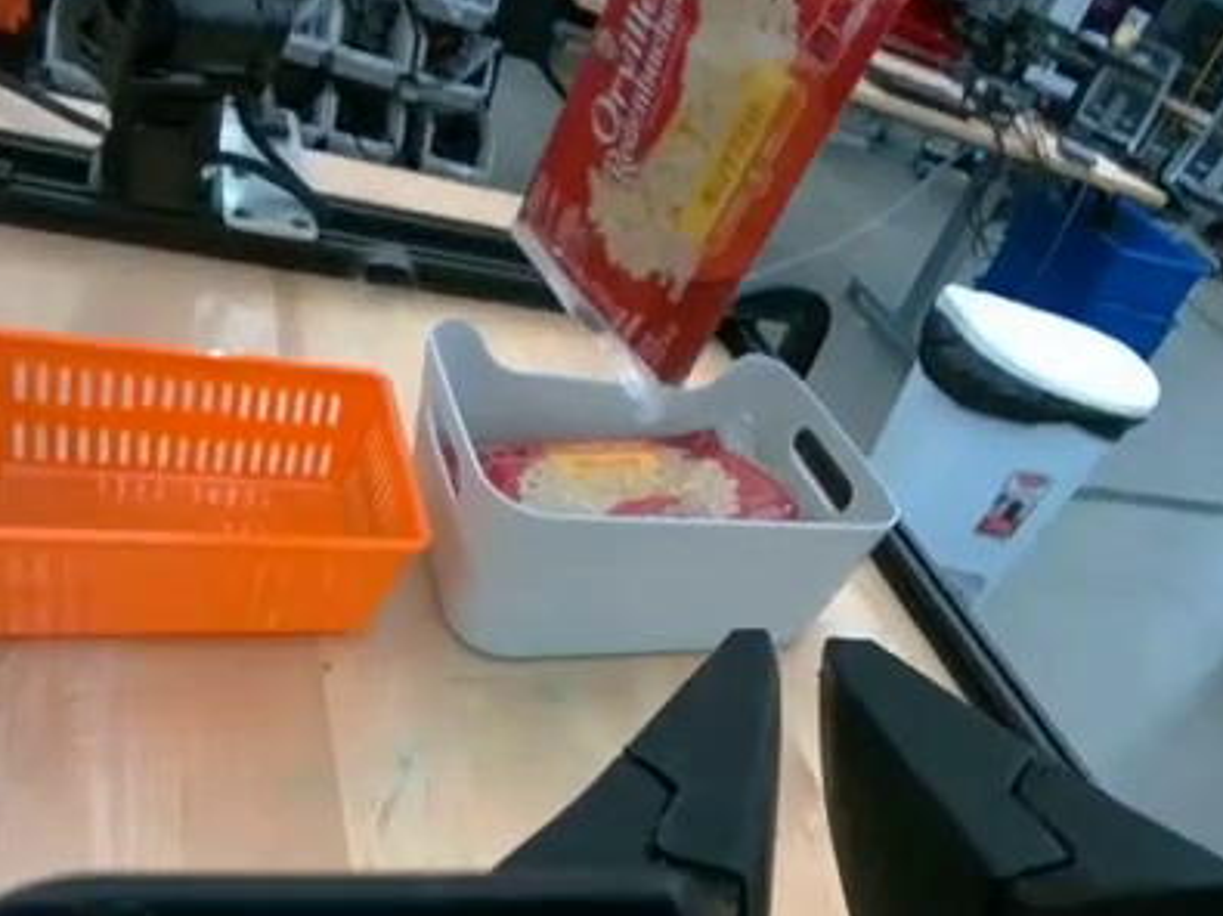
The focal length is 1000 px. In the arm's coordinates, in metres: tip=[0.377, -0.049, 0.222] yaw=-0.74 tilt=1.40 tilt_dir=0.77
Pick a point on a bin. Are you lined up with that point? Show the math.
Bin: at (630, 570)
Going straight down, the gripper lands: below the picture
Error right in the picture ≈ 0.013 m
Error up in the picture ≈ 0.229 m
Picture right, in the arm's axes = (cos(yaw), sin(yaw)) = (cos(-0.74), sin(-0.74)) = (0.738, -0.674)
Picture up, in the arm's axes = (-sin(yaw), cos(yaw)) = (0.674, 0.738)
Move = error right × picture right + error up × picture up = 0.013 × (0.738, -0.674) + 0.229 × (0.674, 0.738) = (0.164, 0.160) m
Target = tip + move = (0.377, -0.049) + (0.164, 0.160) = (0.541, 0.111) m
Length of the move = √(0.164² + 0.160²) = 0.229 m
Lined up (within 0.02 m)? 0.229 ≥ 0.02, so no
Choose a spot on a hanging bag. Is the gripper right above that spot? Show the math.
Hanging bag: at (707, 122)
Going straight down, the gripper lands: below the picture
Error right in the picture ≈ -0.011 m
Error up in the picture ≈ 0.251 m
Picture right, in the arm's axes = (cos(yaw), sin(yaw)) = (cos(-0.74), sin(-0.74)) = (0.738, -0.674)
Picture up, in the arm's axes = (-sin(yaw), cos(yaw)) = (0.674, 0.738)
Move = error right × picture right + error up × picture up = -0.011 × (0.738, -0.674) + 0.251 × (0.674, 0.738) = (0.161, 0.193) m
Target = tip + move = (0.377, -0.049) + (0.161, 0.193) = (0.538, 0.144) m
Length of the move = √(0.161² + 0.193²) = 0.251 m
Lined up (within 0.02 m)? 0.251 ≥ 0.02, so no
